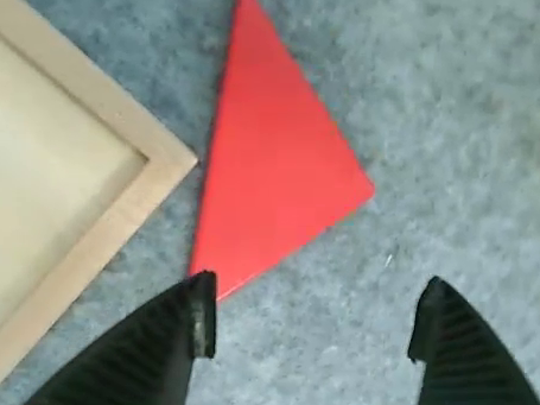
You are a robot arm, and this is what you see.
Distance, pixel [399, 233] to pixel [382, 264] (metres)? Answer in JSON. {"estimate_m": 0.011}
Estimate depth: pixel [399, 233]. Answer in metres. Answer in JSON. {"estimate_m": 0.171}
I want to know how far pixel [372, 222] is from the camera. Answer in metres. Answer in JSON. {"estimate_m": 0.169}
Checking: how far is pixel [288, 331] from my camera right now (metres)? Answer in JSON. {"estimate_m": 0.173}
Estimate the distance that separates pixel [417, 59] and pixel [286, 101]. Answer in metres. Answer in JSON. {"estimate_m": 0.042}
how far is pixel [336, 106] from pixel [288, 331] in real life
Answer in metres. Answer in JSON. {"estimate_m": 0.073}
